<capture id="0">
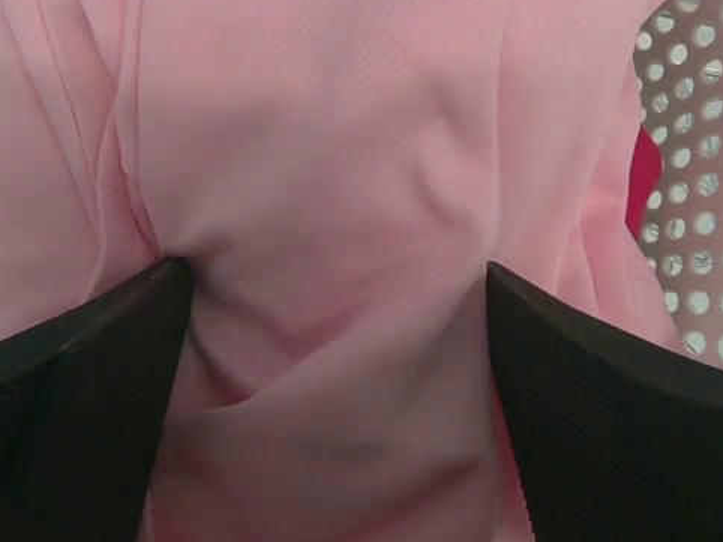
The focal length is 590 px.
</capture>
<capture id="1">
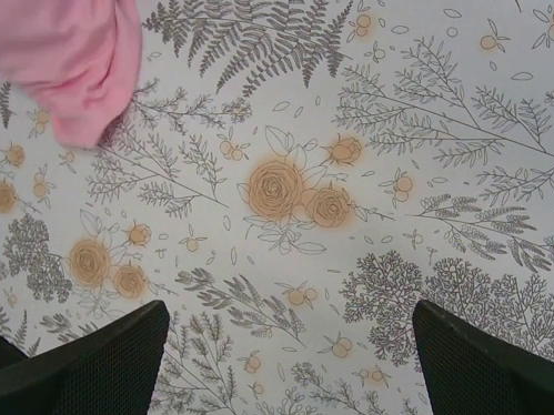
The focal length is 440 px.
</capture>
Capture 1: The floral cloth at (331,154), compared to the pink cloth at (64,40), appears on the right side in the image.
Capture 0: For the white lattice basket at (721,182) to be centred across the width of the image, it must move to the left.
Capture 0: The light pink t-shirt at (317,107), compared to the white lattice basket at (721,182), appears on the left side in the image.
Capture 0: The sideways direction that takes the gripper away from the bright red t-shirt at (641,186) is left.
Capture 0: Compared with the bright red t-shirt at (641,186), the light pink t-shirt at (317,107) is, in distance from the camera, closer.
